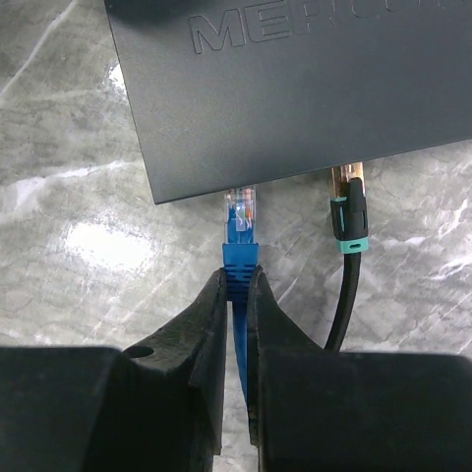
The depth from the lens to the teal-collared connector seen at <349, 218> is 6 in.
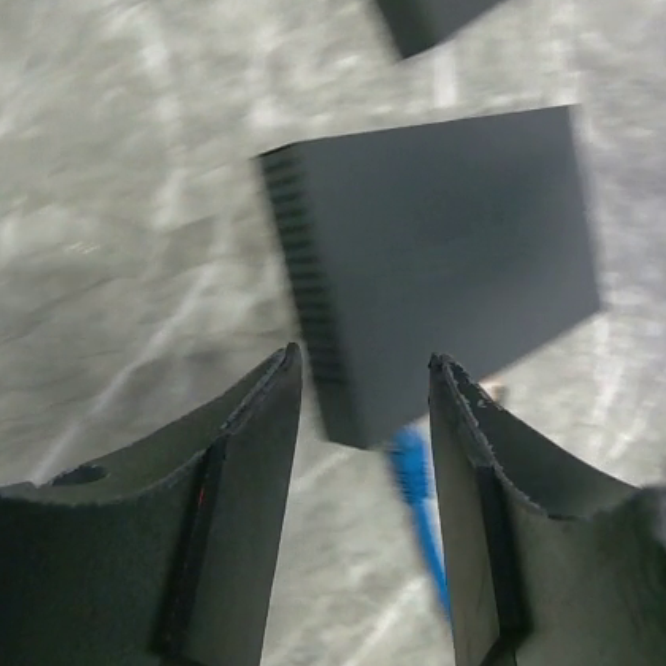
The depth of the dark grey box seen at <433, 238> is 9 in.
